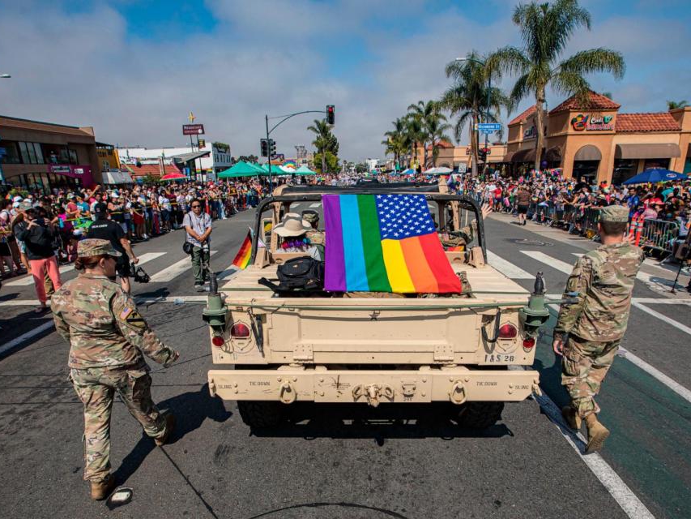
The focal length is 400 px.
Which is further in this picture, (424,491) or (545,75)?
(545,75)

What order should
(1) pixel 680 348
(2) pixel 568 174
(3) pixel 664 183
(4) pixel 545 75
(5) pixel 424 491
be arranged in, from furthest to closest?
(2) pixel 568 174, (4) pixel 545 75, (3) pixel 664 183, (1) pixel 680 348, (5) pixel 424 491

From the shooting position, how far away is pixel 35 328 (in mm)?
6229

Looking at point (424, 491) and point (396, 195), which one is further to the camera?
point (396, 195)

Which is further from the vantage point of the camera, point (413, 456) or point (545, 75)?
point (545, 75)

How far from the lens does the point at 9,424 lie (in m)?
3.79

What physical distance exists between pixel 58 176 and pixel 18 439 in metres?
43.7

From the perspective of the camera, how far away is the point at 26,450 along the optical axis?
3.43m

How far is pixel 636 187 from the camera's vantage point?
18400mm

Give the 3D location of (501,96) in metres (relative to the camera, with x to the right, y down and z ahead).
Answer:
(12.50, -13.14, 32.10)

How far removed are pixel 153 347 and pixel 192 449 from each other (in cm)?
109

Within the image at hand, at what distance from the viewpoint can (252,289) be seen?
3.38 meters

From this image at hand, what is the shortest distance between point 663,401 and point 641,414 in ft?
1.55

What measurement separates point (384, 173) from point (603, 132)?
3866cm

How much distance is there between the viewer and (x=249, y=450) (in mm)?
3406

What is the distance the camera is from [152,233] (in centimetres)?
1602

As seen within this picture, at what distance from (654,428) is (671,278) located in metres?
6.90

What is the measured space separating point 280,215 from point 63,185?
42779 millimetres

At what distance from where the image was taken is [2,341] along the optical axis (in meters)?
5.72

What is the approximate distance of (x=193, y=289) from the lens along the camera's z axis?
8.03 m

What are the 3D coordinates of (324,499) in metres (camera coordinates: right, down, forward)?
(-0.16, 1.75, 2.90)

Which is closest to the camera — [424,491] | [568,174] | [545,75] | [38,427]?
[424,491]

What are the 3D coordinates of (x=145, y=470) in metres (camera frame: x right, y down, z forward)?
(-1.61, 1.70, 3.18)
